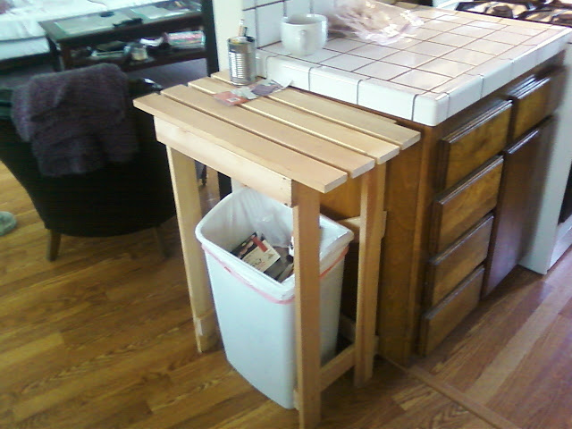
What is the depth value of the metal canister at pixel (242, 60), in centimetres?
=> The camera is 221.7 cm from the metal canister at pixel (242, 60).
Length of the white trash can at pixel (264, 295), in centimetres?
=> Somewhere around 62.1 cm.
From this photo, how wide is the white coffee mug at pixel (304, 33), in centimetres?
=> About 11.4 cm, judging by the image.
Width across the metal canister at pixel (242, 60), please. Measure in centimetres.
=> Looks like 7.2 cm.
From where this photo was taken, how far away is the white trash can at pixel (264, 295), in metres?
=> Looks like 2.153 m.
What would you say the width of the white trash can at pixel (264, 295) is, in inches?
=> Looks like 13.9 in.
